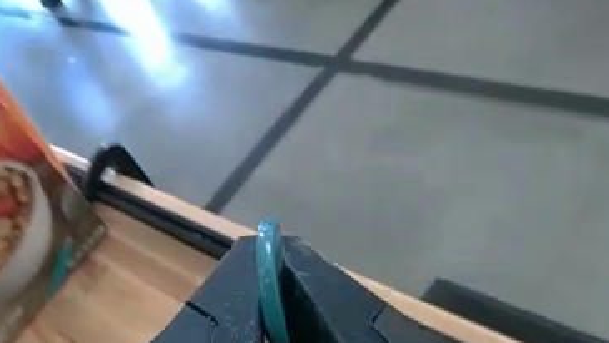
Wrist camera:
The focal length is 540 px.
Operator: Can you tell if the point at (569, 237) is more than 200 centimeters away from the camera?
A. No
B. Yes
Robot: A.
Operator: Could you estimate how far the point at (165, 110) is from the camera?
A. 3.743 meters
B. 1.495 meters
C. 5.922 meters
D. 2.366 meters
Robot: D.
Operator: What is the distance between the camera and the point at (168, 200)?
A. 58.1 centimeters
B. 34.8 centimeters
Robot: A.
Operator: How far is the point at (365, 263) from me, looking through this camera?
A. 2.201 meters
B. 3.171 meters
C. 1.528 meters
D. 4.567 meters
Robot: C.
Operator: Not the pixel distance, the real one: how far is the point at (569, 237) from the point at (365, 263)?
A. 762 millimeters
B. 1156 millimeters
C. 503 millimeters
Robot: C.
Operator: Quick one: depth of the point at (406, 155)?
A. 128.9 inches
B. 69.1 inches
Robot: B.
